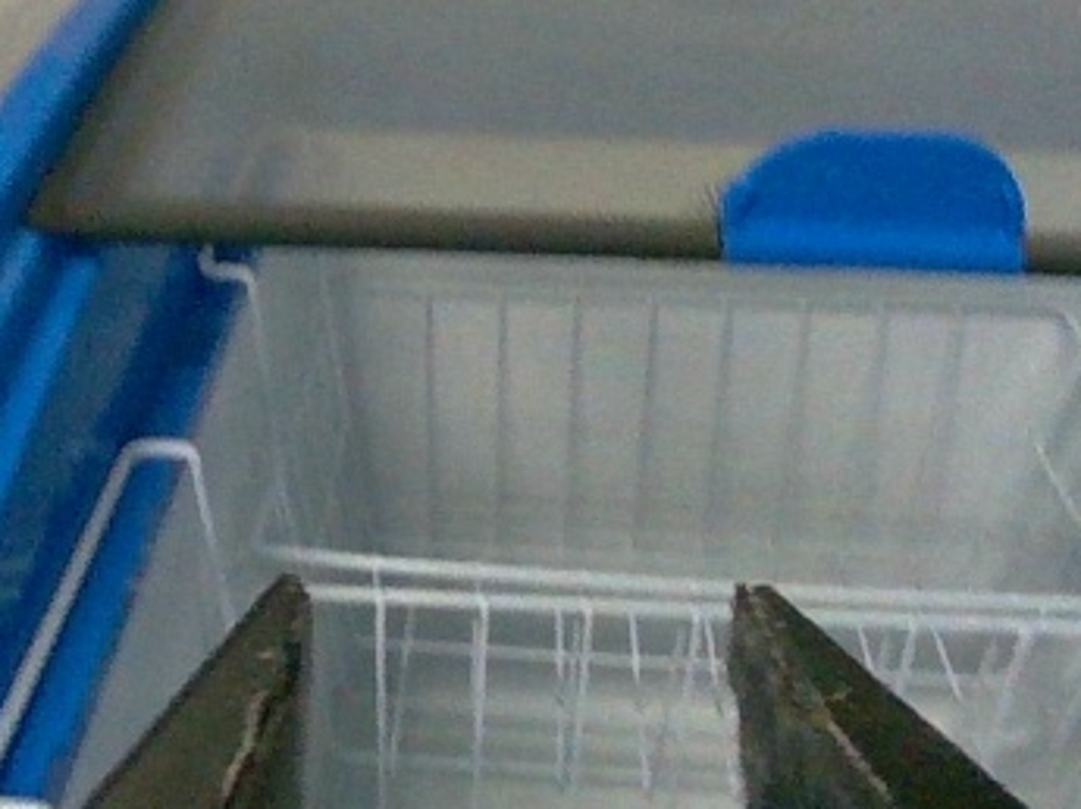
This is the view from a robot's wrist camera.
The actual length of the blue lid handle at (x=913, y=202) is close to 0.077 metres.
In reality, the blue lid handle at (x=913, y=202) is 0.036 metres wide.
